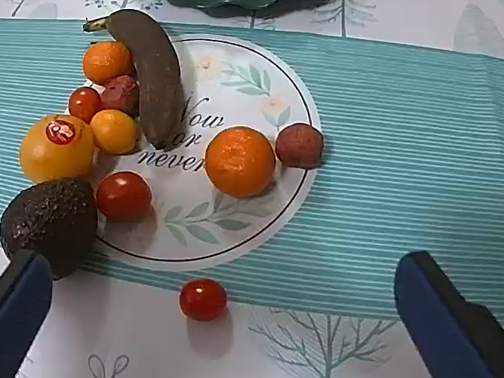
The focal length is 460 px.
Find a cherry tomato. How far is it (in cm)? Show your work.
Location: (122, 194)
Edges: (123, 171), (123, 221)
Apparent size = 221 - 171 = 50 px
Real size ≈ 3.3 cm
Distance = focal length × real size / apparent size = 460 × 3.3 / 50 = 30.4 cm
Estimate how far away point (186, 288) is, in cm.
25.9
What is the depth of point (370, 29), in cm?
38.2
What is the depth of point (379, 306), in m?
0.26
